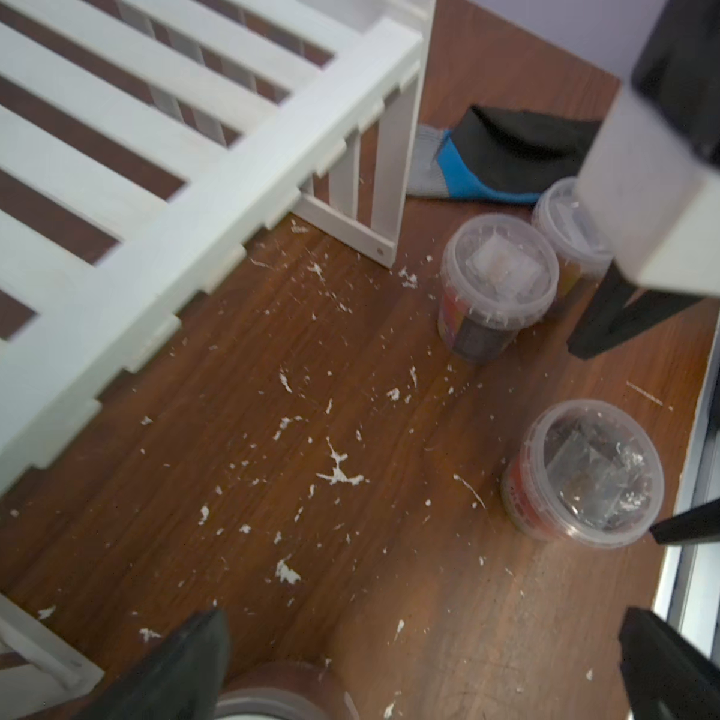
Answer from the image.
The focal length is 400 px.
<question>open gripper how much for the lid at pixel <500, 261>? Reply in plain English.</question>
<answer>The estimated width of the lid at pixel <500, 261> is 0.070 meters.</answer>
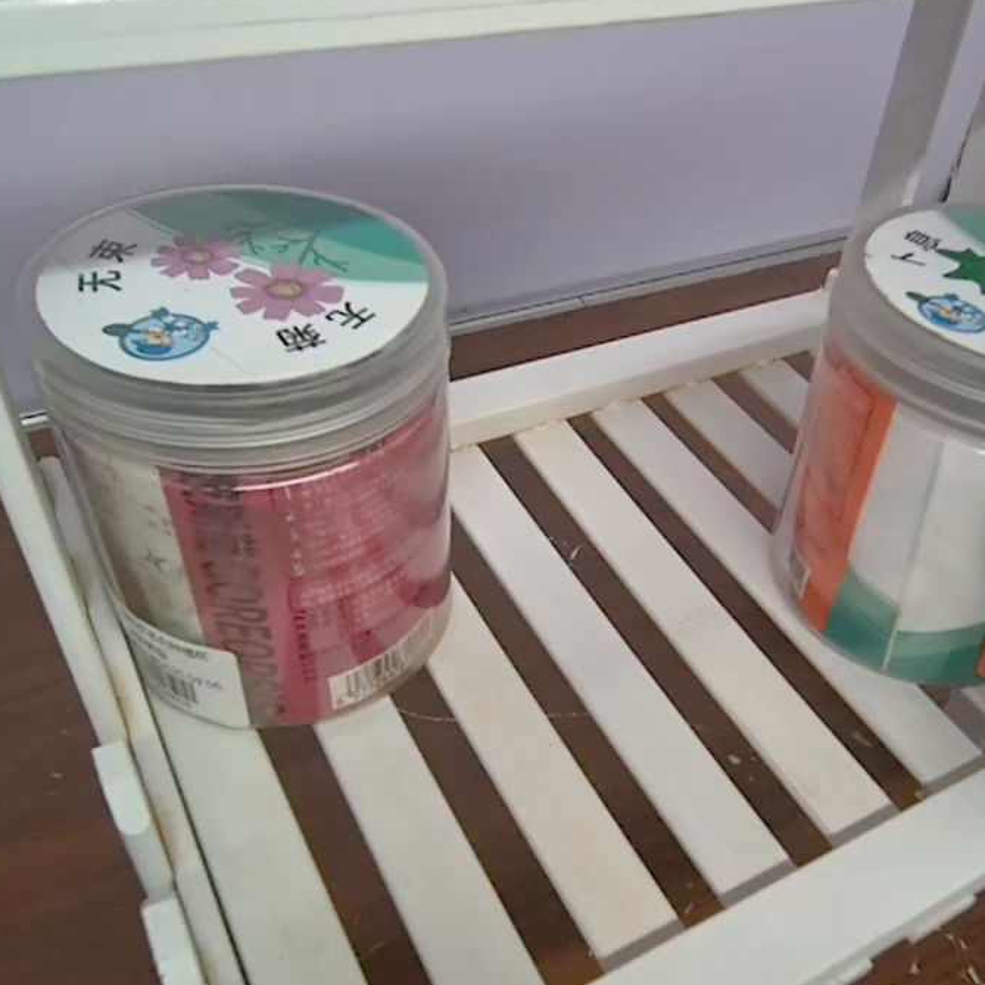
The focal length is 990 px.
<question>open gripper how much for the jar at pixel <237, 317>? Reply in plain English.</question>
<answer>The estimated width of the jar at pixel <237, 317> is 0.074 meters.</answer>
